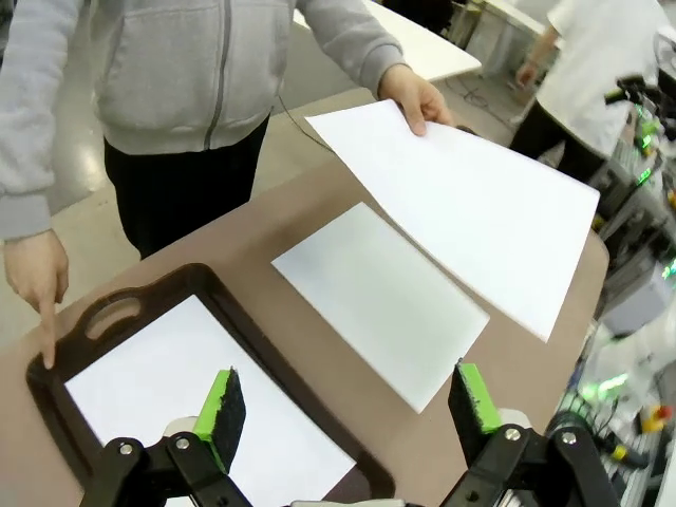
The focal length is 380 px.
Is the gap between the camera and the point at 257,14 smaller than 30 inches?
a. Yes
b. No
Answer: a
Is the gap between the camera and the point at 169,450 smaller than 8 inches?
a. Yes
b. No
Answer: a
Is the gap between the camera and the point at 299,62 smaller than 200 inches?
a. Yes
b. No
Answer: a
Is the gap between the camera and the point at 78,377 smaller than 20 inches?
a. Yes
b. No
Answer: a
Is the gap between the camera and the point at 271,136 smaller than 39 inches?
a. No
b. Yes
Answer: a
